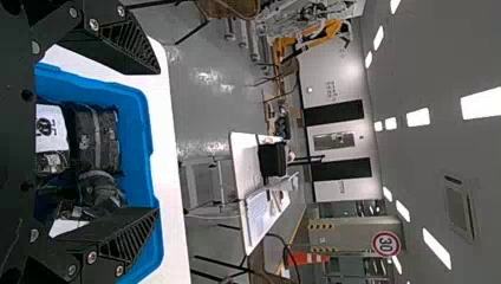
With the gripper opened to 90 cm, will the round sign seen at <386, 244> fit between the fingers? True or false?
True
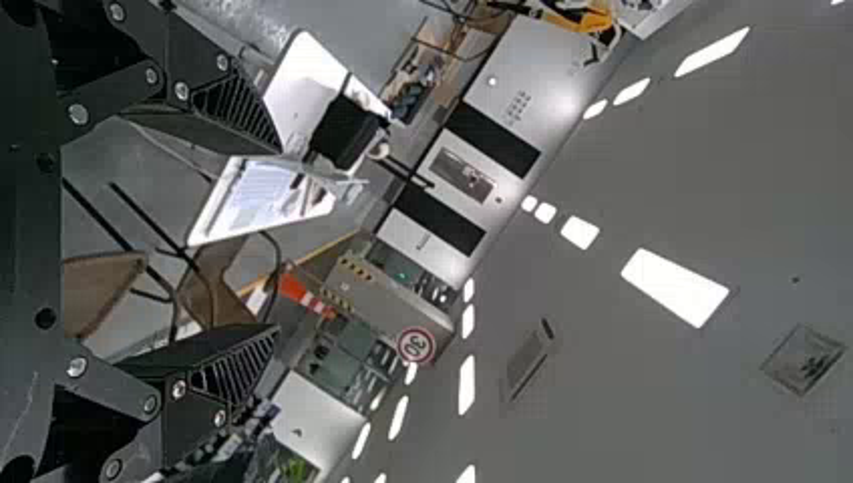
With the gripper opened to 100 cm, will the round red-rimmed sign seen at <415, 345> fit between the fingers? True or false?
True
